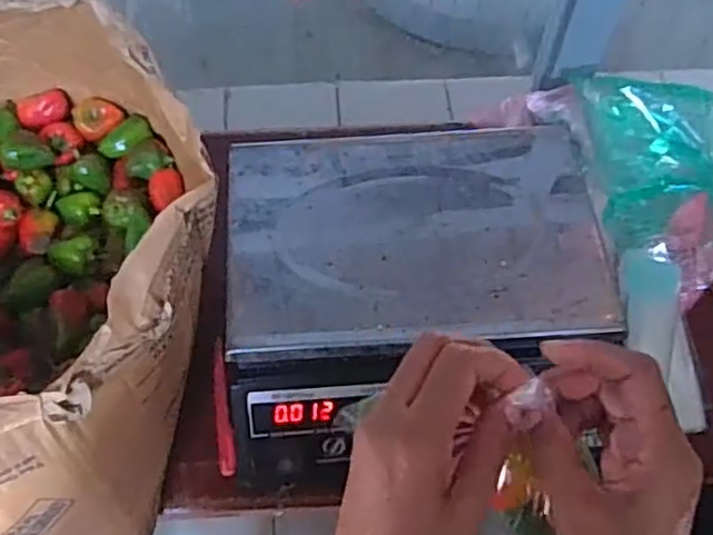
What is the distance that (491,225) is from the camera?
680 millimetres

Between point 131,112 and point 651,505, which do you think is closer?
point 651,505

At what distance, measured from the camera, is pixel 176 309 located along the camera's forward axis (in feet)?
1.826

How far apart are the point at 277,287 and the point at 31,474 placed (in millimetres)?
247

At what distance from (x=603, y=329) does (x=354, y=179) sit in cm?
26.2

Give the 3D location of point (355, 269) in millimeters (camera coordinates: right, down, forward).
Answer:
(-1, 2, 658)

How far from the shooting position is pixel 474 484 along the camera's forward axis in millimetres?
334

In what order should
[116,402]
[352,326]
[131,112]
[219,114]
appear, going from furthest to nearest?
[219,114] → [131,112] → [352,326] → [116,402]

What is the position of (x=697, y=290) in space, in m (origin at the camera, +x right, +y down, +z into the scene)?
(0.343, 0.023, 0.760)

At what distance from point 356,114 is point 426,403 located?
109.6cm

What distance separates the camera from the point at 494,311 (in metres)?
0.639

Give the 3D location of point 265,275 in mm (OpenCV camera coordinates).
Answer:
(-80, 7, 649)

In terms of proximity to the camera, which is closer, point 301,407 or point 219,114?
point 301,407

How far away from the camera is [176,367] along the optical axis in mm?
594

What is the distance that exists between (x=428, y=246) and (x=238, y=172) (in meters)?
0.197

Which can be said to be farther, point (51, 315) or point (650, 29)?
point (650, 29)

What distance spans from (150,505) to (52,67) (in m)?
0.474

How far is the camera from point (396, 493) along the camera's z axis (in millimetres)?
320

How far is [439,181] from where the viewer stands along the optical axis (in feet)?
2.332

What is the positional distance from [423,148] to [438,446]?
456mm

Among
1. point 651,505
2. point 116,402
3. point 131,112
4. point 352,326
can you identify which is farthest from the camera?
point 131,112

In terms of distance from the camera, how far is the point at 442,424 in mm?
321

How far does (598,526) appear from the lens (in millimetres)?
327
